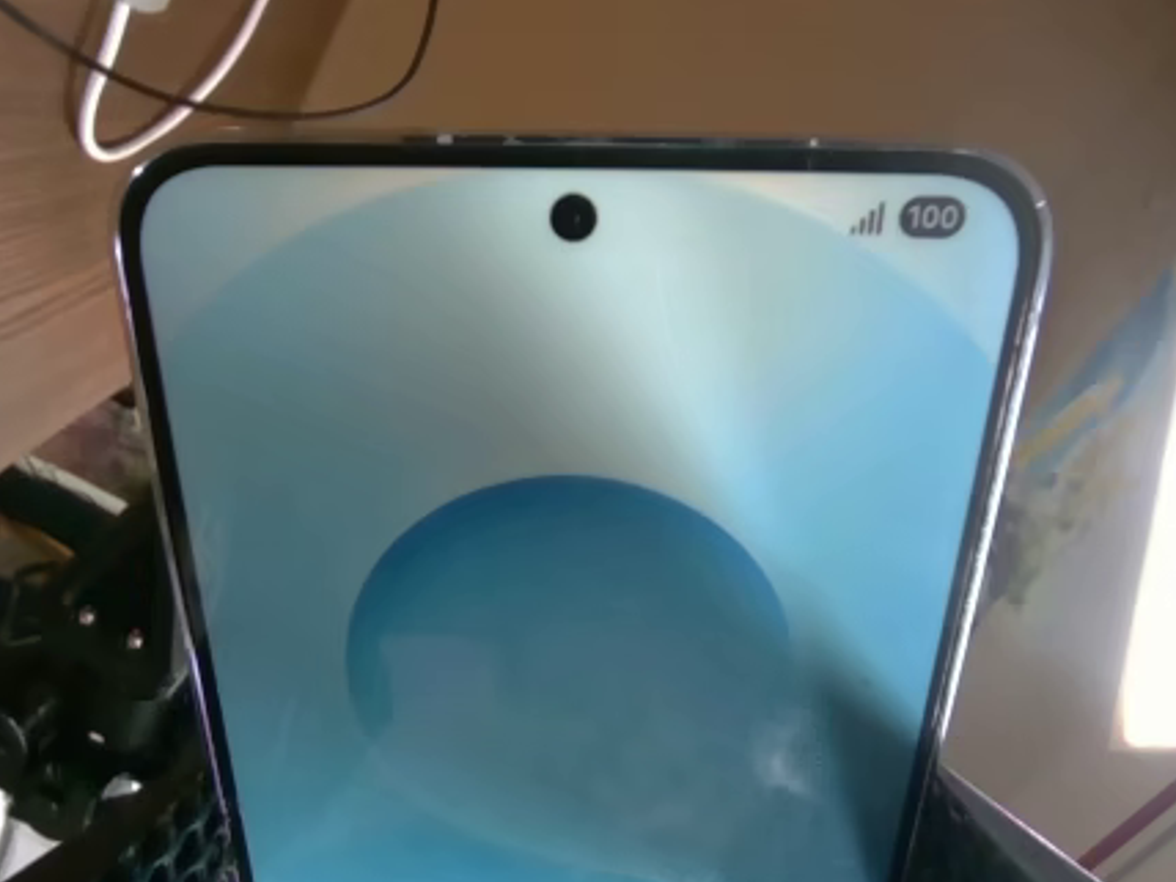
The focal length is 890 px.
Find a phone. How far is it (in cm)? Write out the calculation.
Position in the image: (583, 388)
Edge pixels: (174, 557), (979, 557)
Size in pixels = 979 - 174 = 805 px
Actual size ≈ 7.5 cm
Distance from the camera = focal length · actual size / size in pixels = 890 · 7.5 / 805 = 8.3 cm
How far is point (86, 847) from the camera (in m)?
0.069
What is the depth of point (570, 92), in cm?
81.2
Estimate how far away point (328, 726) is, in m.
0.090
